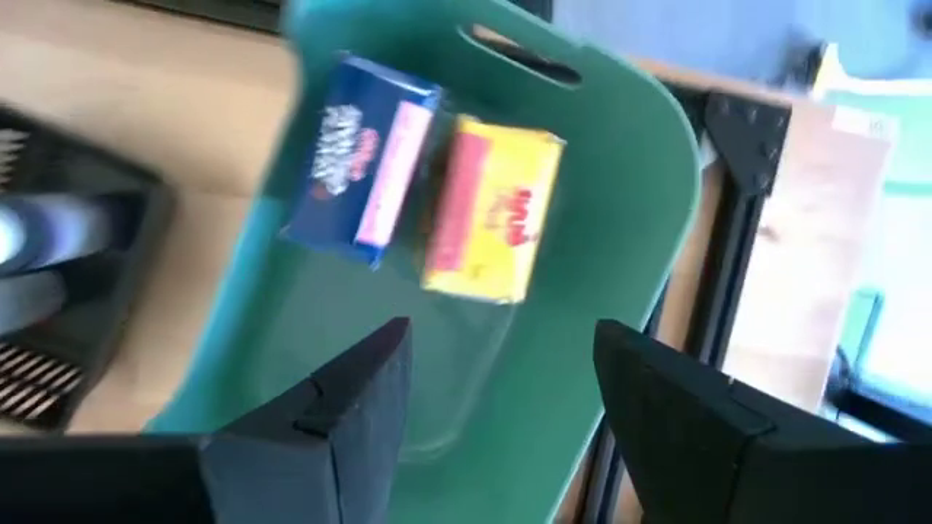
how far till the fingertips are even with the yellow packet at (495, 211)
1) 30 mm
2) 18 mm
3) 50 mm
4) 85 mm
4)
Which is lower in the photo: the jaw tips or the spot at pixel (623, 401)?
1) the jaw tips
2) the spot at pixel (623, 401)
2)
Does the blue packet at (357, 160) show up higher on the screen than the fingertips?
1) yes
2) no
1)
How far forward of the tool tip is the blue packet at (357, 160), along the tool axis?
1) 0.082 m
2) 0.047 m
1)
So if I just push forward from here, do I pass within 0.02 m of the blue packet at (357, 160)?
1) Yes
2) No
2)
